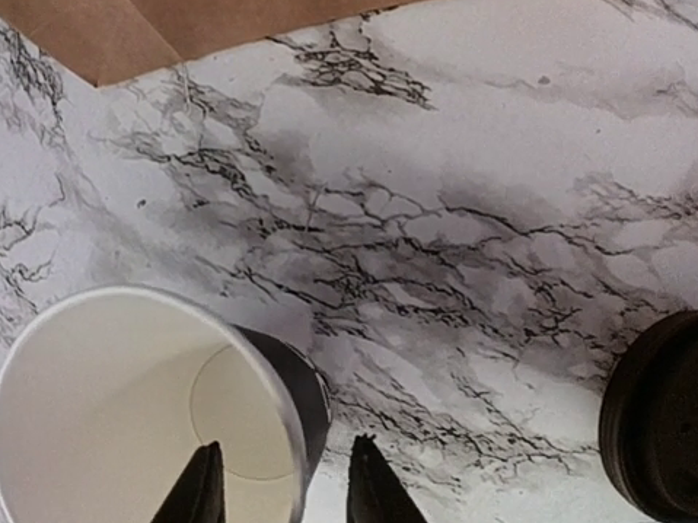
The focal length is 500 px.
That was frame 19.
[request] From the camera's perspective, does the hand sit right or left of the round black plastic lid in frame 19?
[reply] left
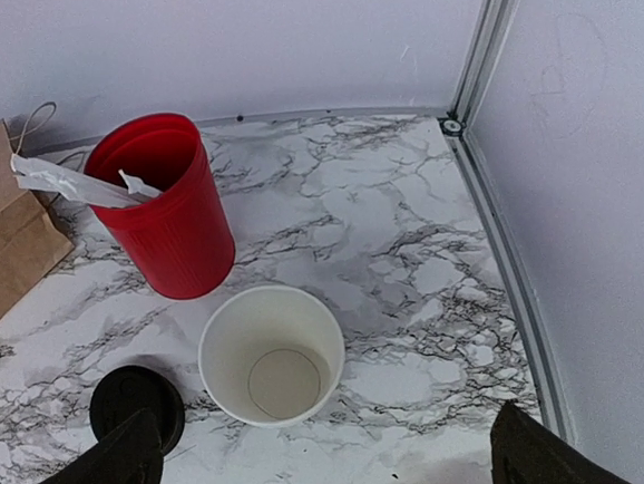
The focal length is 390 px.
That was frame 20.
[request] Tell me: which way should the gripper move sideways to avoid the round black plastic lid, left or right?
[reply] right
